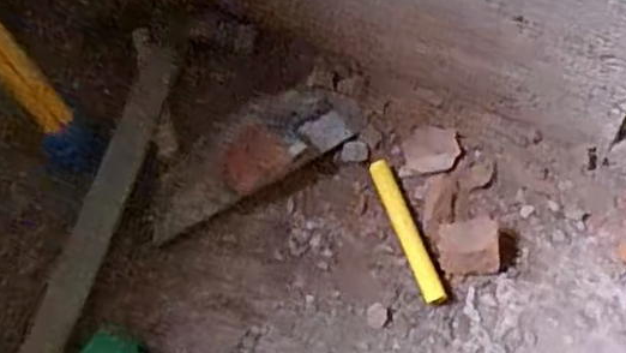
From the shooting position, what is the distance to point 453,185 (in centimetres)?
61.9

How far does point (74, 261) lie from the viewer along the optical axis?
0.602m

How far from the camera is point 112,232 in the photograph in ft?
2.011

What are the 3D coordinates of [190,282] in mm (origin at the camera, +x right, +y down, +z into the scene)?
(-94, 82, 613)

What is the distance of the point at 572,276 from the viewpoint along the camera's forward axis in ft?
1.927

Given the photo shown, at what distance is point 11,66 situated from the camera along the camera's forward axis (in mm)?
586

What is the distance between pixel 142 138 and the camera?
2.077ft

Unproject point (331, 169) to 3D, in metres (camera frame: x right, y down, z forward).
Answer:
(0.016, -0.005, 0.642)

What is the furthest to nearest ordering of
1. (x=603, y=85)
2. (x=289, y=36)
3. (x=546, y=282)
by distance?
(x=289, y=36)
(x=546, y=282)
(x=603, y=85)

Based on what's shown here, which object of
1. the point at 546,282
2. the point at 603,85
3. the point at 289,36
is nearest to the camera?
the point at 603,85

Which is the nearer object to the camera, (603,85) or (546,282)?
(603,85)

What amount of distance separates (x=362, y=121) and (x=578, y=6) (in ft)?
0.729

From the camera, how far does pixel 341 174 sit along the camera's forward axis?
640 millimetres

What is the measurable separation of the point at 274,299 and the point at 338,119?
0.156 meters

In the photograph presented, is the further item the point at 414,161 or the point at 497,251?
the point at 414,161

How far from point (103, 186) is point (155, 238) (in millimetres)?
56

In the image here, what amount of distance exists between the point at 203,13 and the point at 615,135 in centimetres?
33.3

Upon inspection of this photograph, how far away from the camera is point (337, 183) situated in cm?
63.8

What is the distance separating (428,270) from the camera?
0.593 m

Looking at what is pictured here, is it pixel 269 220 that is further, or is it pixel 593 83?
pixel 269 220

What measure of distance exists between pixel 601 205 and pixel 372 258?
7.37 inches

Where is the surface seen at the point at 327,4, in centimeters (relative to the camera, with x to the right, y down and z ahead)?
(1.3, -13.7, 64.2)

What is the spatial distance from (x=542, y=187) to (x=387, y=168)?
125 mm
